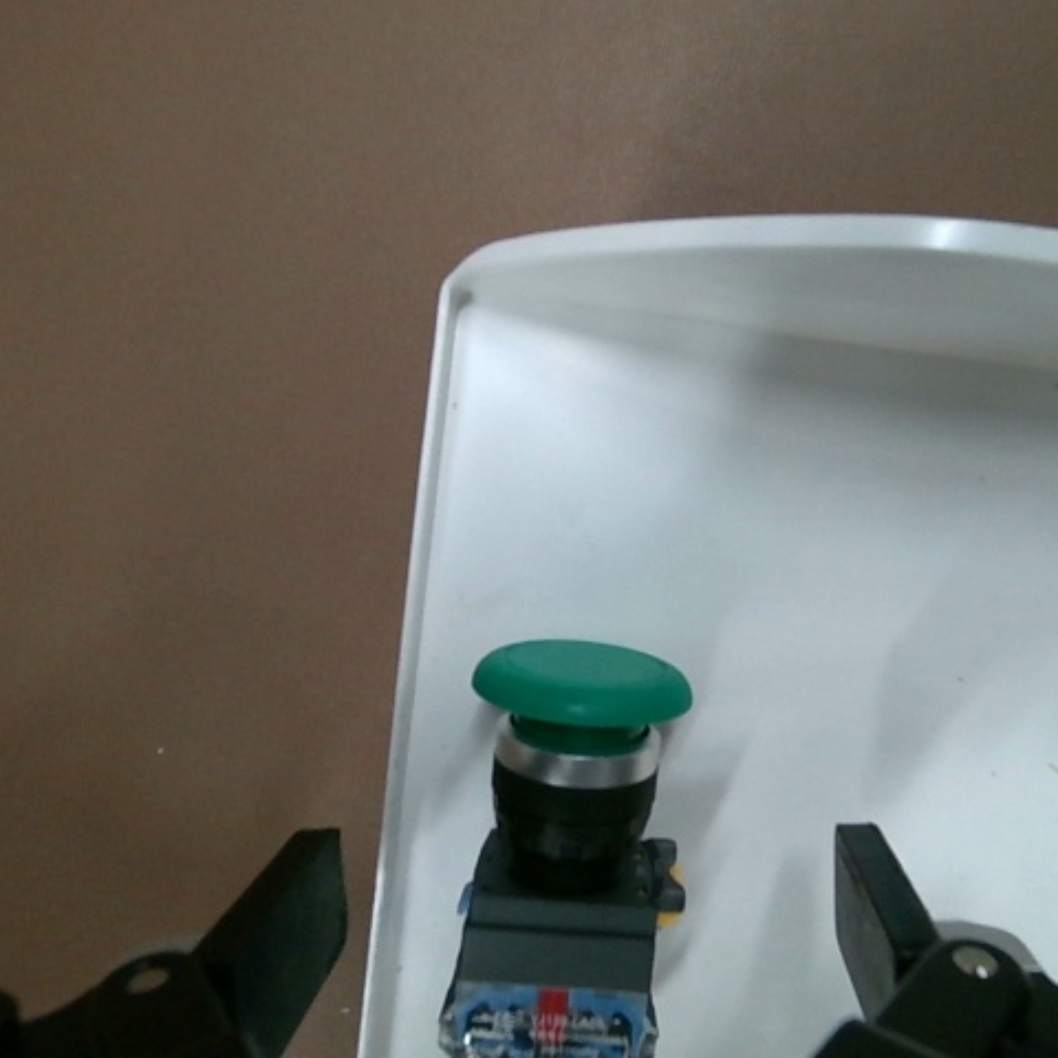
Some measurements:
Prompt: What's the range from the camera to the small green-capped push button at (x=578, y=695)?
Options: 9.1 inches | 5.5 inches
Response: 5.5 inches

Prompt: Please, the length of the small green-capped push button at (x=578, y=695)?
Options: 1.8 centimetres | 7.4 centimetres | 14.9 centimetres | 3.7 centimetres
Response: 3.7 centimetres

